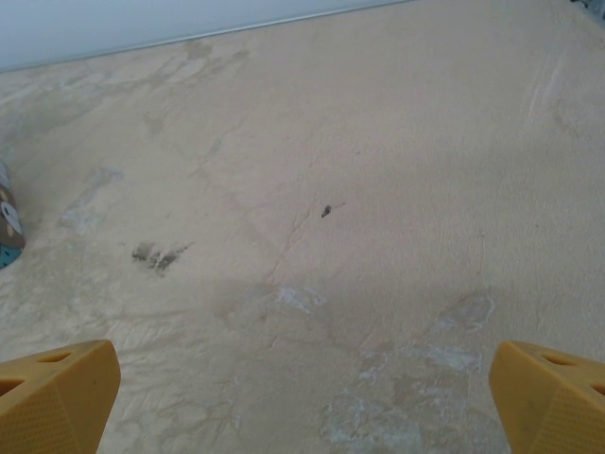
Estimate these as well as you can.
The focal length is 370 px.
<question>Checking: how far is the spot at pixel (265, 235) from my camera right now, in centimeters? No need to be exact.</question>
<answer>21cm</answer>
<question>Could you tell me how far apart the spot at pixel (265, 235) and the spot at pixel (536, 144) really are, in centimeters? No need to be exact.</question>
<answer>17cm</answer>
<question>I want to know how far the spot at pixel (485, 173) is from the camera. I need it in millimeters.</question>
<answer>209mm</answer>
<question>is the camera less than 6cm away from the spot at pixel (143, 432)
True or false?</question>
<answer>False</answer>
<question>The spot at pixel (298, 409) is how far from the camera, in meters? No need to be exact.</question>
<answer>0.15m</answer>
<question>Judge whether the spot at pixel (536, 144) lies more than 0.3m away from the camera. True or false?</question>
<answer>False</answer>
